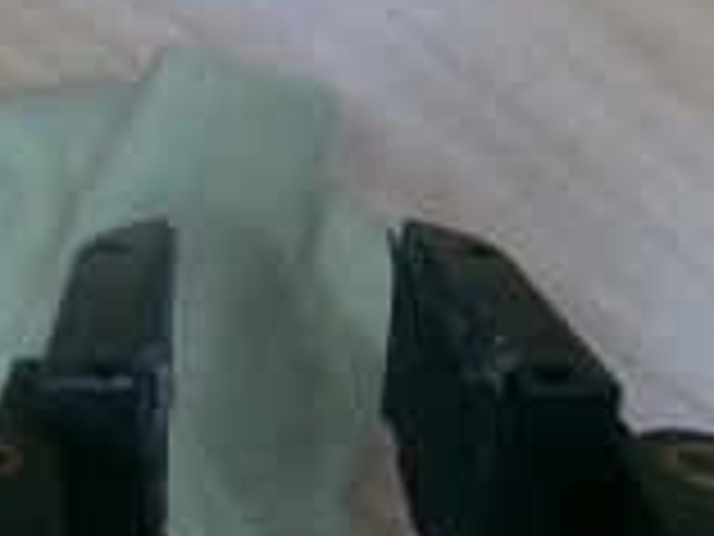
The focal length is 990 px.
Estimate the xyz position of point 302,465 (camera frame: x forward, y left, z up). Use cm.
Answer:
(11.0, 0.6, -2.2)

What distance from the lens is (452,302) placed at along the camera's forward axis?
0.083 metres

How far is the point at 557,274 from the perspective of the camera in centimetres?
14.4

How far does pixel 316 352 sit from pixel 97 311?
38mm

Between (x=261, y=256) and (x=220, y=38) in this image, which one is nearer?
(x=261, y=256)

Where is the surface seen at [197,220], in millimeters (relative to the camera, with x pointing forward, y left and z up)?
(110, 18, 5)

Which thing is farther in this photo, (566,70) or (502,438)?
(566,70)

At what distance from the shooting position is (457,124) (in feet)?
0.474

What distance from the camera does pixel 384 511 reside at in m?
0.127

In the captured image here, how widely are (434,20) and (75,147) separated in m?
0.056

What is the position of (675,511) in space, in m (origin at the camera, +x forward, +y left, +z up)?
(0.068, -0.020, -0.016)

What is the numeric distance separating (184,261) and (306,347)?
0.017 m

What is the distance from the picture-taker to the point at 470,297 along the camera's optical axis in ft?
0.269

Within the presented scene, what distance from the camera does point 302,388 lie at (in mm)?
109

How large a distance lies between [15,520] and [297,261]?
5.5cm

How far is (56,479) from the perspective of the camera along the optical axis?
65 mm

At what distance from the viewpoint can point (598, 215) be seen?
146 millimetres

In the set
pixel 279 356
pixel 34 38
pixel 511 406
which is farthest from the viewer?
pixel 34 38

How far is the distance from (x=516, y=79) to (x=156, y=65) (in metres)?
0.051

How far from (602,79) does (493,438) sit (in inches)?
3.46

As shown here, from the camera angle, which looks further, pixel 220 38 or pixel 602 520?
pixel 220 38

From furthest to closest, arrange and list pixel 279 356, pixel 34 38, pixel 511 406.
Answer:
pixel 34 38 → pixel 279 356 → pixel 511 406

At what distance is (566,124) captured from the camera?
5.77 inches
